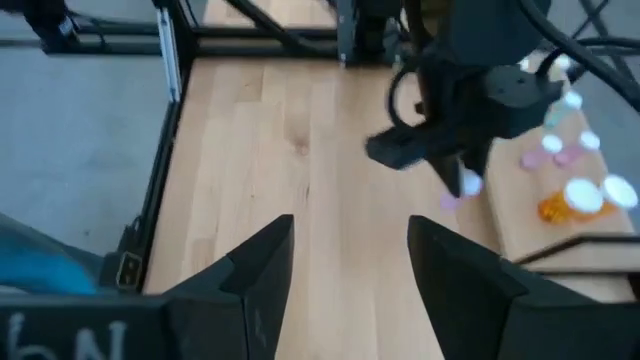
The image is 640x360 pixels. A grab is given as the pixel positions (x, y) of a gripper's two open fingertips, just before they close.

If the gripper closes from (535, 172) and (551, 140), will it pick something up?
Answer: Yes

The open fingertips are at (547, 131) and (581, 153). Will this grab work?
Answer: No

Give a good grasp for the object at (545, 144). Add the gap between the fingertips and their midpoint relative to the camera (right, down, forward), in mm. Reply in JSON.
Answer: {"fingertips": [[526, 144], [553, 164]], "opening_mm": 48, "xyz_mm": [333, -36, 483]}

